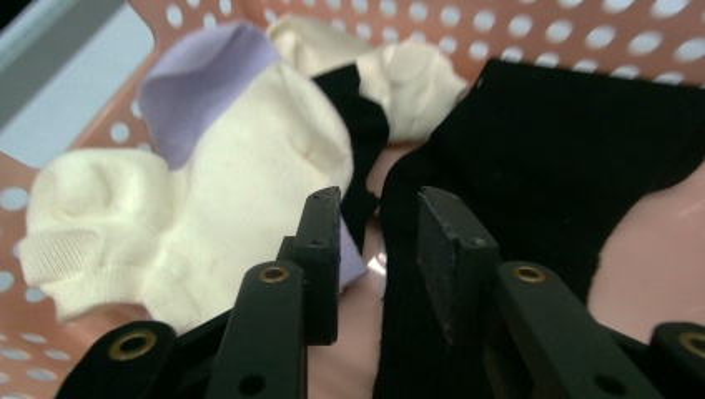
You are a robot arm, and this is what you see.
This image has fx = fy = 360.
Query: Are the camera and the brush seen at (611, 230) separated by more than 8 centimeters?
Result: I can't spot any brush.
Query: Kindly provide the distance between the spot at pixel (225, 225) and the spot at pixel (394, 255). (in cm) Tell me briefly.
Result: Approximately 7.0 centimeters.
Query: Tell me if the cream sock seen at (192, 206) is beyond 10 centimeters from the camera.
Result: yes
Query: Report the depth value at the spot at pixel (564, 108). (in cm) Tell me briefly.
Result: Depth: 14.6 centimeters.
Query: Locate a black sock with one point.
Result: (532, 167)
